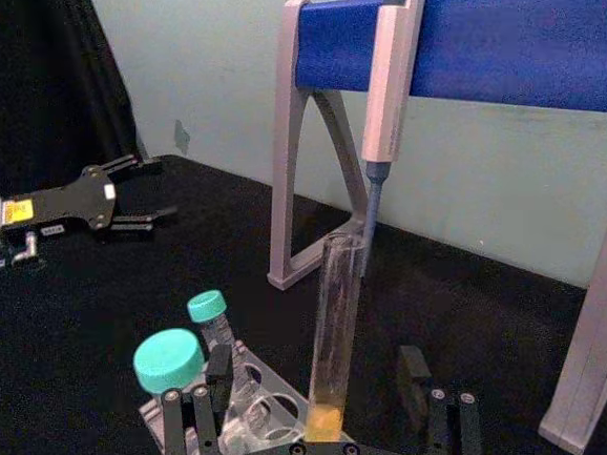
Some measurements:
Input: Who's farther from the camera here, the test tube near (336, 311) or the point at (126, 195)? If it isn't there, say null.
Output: The point at (126, 195).
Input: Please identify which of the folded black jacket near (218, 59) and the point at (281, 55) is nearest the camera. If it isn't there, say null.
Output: null
